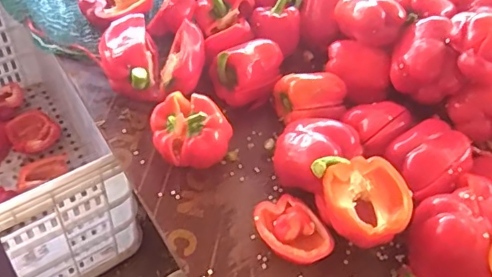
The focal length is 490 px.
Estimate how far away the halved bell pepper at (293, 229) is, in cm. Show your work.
Edges: (264, 200), (318, 261)
True span ≈ 8.7 cm
Span in pixels = sqrt((318 - 264)^2 + (261 - 200)^2) = 81 px
Depth = focal length * true span / span in pixels = 490 * 8.7 / 81 = 52.6 cm
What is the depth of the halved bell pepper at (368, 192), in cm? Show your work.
Edges: (315, 196), (412, 196)
True span ≈ 10.1 cm
Span in pixels = 412 - 315 = 97 px
Depth = focal length * true span / span in pixels = 490 * 10.1 / 97 = 51.0 cm
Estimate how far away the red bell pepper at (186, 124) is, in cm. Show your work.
Edges: (150, 129), (232, 129)
True span ≈ 9.7 cm
Span in pixels = 232 - 150 = 82 px
Depth = focal length * true span / span in pixels = 490 * 9.7 / 82 = 58.0 cm
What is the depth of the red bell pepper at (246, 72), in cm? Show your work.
Edges: (208, 72), (280, 72)
True span ≈ 9.7 cm
Span in pixels = 280 - 208 = 72 px
Depth = focal length * true span / span in pixels = 490 * 9.7 / 72 = 66.0 cm
